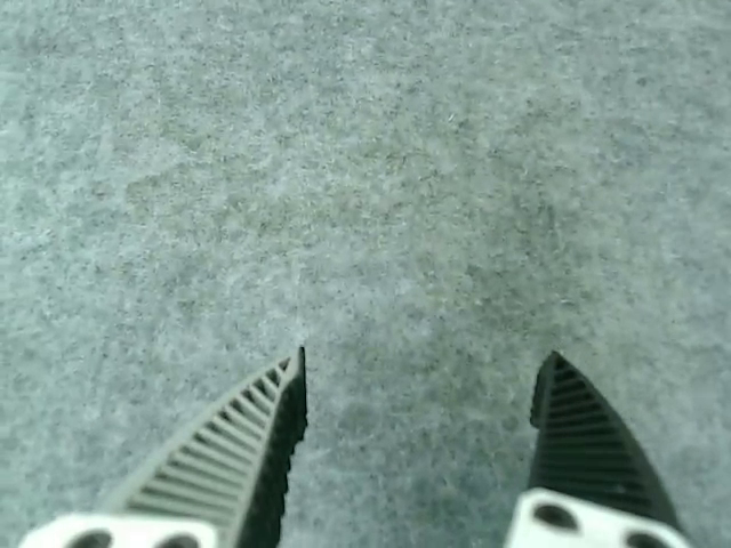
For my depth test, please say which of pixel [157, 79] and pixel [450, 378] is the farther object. Pixel [157, 79]
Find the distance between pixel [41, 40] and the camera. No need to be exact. Approximately 169 millimetres
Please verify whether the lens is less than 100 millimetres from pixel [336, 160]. No
